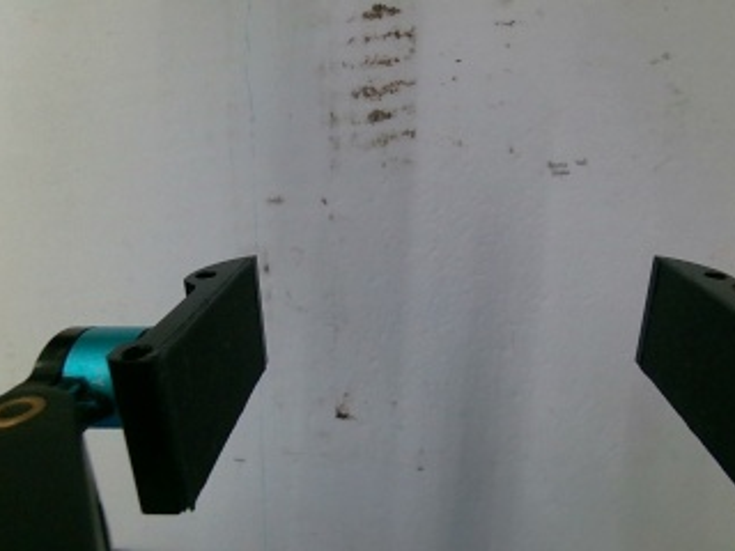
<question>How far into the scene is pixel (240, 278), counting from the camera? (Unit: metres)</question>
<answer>Roughly 0.097 metres from the viewpoint.</answer>
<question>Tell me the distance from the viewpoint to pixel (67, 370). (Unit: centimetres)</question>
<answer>Roughly 8.0 centimetres.</answer>
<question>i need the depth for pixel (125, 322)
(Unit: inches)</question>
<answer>It's roughly 10.2 inches from the lens.</answer>
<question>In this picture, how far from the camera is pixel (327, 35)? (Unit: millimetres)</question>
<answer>The depth is 223 millimetres.</answer>
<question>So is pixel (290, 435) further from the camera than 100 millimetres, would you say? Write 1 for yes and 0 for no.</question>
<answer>1</answer>
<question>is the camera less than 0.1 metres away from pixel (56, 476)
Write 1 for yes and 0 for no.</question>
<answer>1</answer>
